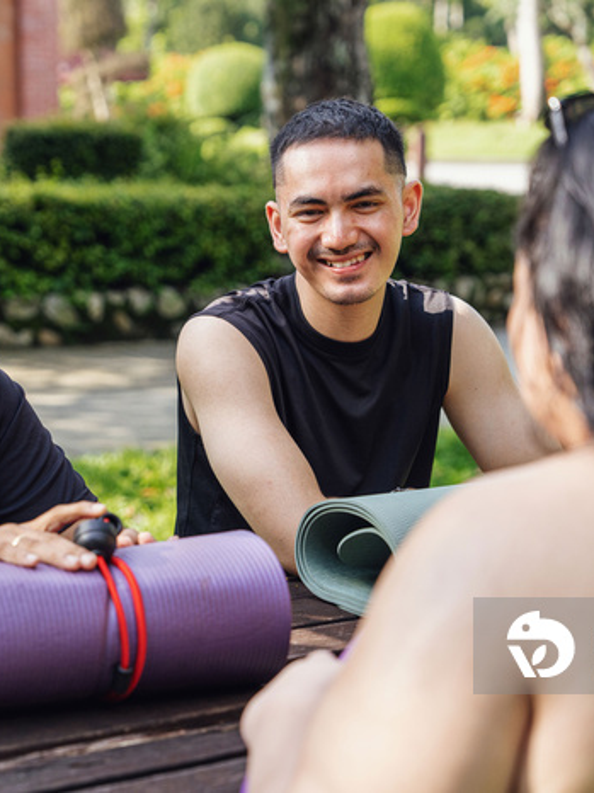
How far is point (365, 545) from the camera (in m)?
2.447
